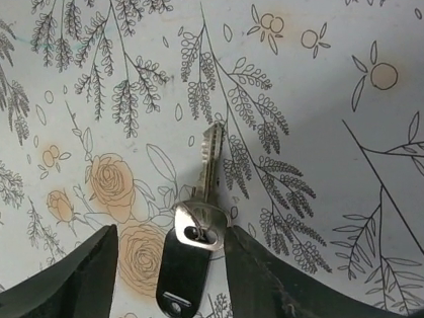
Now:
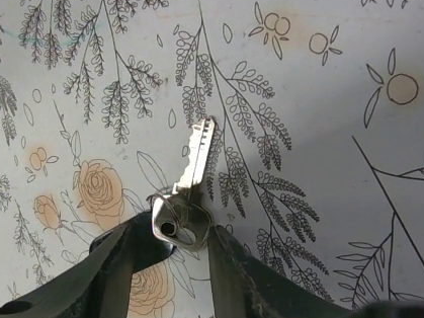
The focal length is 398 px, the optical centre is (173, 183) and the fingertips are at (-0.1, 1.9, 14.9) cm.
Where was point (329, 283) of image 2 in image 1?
[327, 253]
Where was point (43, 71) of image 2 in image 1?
[54, 74]
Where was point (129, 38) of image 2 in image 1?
[136, 41]
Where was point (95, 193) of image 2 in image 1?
[107, 186]
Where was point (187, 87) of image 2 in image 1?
[192, 83]
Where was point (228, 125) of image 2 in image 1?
[230, 115]
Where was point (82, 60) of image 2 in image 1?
[92, 62]
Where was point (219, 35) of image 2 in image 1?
[220, 35]
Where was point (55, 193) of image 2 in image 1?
[67, 188]
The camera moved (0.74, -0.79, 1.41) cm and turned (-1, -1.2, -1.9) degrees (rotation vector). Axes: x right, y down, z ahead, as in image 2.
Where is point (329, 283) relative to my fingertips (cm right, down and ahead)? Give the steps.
Same point in image 1: (327, 253)
Lens distortion: small
With the camera's turn undone = (327, 253) rotated by (1, 1.2, 1.9) degrees = (334, 252)
Shift in y = 252 - 283 = -31 px
Pixels from centre = 252 - 183 = 69 px
Depth = (focal length * move down - pixels from centre * move ahead) / shift = (398 * (-0.79) - 69 * 1.41) / (-31) = (-314.42 - 97.29) / (-31) = -411.71 / (-31) = 13.3 cm
Right of the camera = (x - centre x) * depth / focal length = (329 - 173) * 13.3 / 398 = 5.2 cm
Down from the camera = (y - centre y) * depth / focal length = (283 - 183) * 13.3 / 398 = 3.3 cm
Offset = (right, down, depth) - fingertips = (5.2, 3.3, 13.3) - (-0.1, 1.9, 14.9) = (5.3, 1.4, -1.6) cm
Is that point where the fingertips would close? no
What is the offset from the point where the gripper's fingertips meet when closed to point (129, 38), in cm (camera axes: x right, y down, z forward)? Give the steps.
Same point in image 1: (136, 41)
Lens distortion: small
With the camera's turn undone = (136, 41) rotated by (1, 1.2, 1.9) degrees = (149, 32)
Shift in x = 149 - 129 = 20 px
Pixels from centre = 149 - 173 = -24 px
Depth = (focal length * move right - pixels from centre * move ahead) / shift = (398 * 0.74 - (-24) * 1.41) / 20 = (294.52 - (-33.84)) / 20 = 328.36 / 20 = 16.4 cm
Right of the camera = (x - centre x) * depth / focal length = (129 - 173) * 16.4 / 398 = -1.8 cm
Down from the camera = (y - centre y) * depth / focal length = (38 - 183) * 16.4 / 398 = -6.0 cm
Offset = (right, down, depth) - fingertips = (-1.8, -6.0, 16.4) - (-0.1, 1.9, 14.9) = (-1.7, -7.9, 1.5) cm
Is that point where the fingertips would close? no
